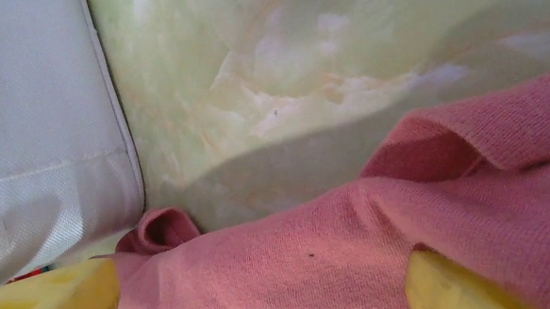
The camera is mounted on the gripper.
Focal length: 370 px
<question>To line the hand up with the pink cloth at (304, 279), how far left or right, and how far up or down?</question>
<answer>right: 13mm, then down: 16mm</answer>
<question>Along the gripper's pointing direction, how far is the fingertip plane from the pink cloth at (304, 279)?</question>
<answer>about 13mm</answer>
